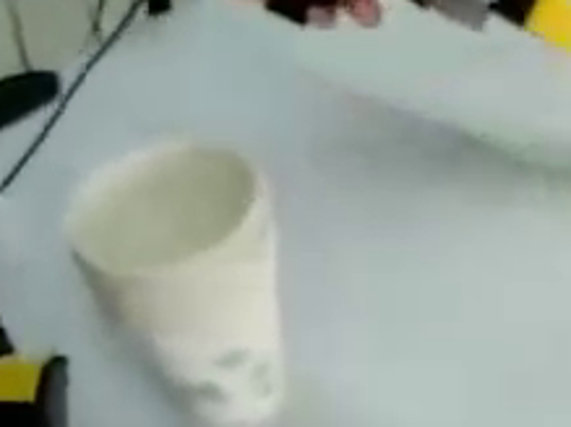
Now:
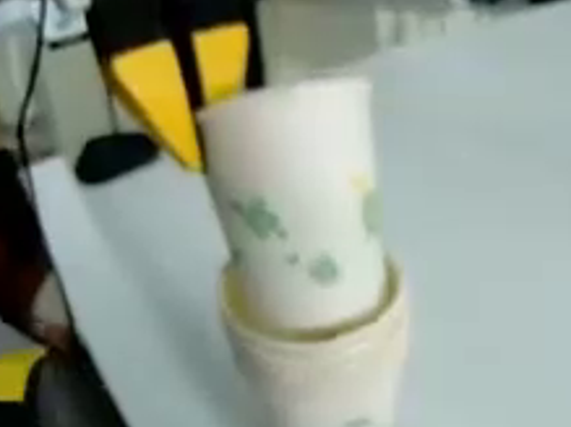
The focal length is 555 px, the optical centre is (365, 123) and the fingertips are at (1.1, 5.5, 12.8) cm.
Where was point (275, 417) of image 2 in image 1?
[157, 357]
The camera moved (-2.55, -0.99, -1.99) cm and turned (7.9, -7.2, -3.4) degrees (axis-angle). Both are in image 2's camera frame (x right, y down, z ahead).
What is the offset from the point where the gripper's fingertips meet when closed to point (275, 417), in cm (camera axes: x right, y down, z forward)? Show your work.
Match in image 1: (157, 357)
Lens distortion: too large to triangulate
Depth by eye ≈ 20.4 cm
Right of the camera ≈ -3.7 cm
Down from the camera ≈ 12.2 cm
From the fingertips = (right, down, depth) − fingertips = (-3.7, 12.2, 20.4) − (1.1, 5.5, 12.8) = (-4.8, 6.7, 7.6) cm
Would closing now pinch that exact spot? no
